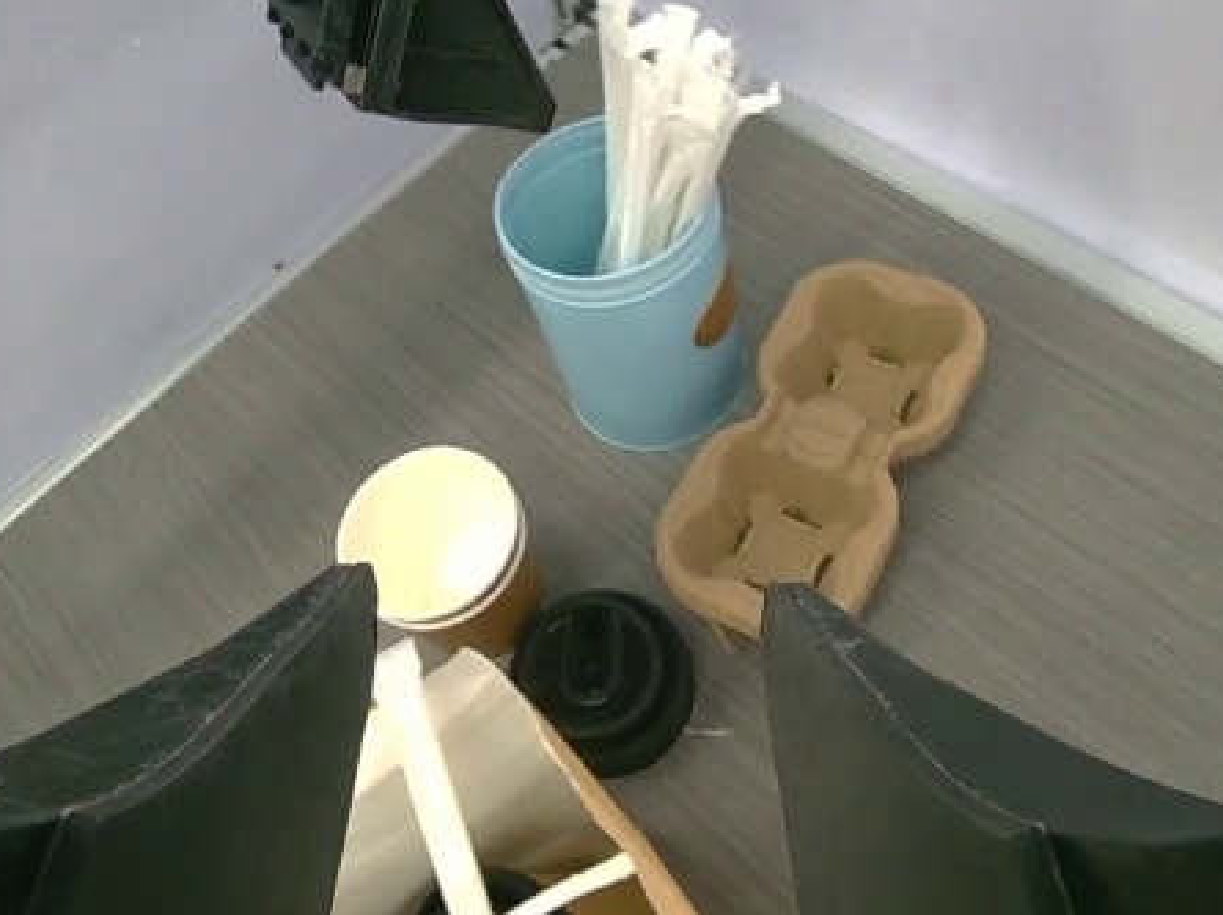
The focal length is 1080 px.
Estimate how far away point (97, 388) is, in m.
0.774
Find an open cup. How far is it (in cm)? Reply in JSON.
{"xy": [430, 539], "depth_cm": 50.0}
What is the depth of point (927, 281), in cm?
56.3
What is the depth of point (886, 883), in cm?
8.8
